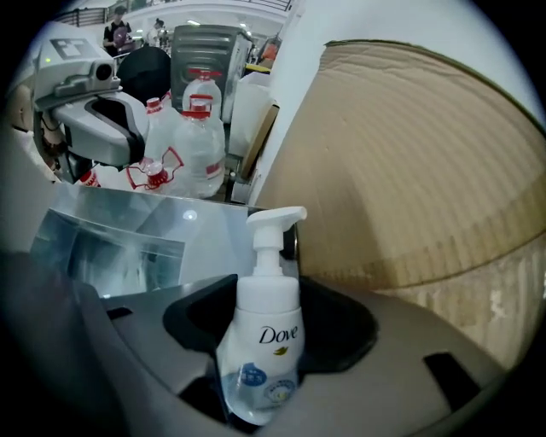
Q1. Not the pixel distance, the real one: how far is the white Dove pump bottle at pixel (260, 328) from the surface at (261, 151)? Round it. Write numbers in words.
A1. seventy-seven centimetres

Q2. Tell me how far into the scene the surface at (252, 309) sits, measured from the camera. Round it. Write numbers in words.
A2. seven centimetres

Q3. please estimate depth for the surface at (327, 138)
Round it. Write numbers in words.
A3. twelve centimetres

Q4. If you measured straight from the surface at (282, 326) to the surface at (327, 138) with a ruler, what would you get? Round it. Write numbers in words.
A4. seventeen centimetres

Q5. Calculate the distance from the surface at (252, 309) to the surface at (272, 109). Round it. Write numbers in words.
A5. sixty-eight centimetres

Q6. Let me know how far beyond the surface at (282, 326) the surface at (168, 191) sits along the viewing direction. Round it. Write numbers in words.
A6. thirty-one centimetres

Q7. What's the distance from my viewpoint to the white Dove pump bottle at pixel (260, 328)? Round it. Write numbers in words.
A7. seven centimetres

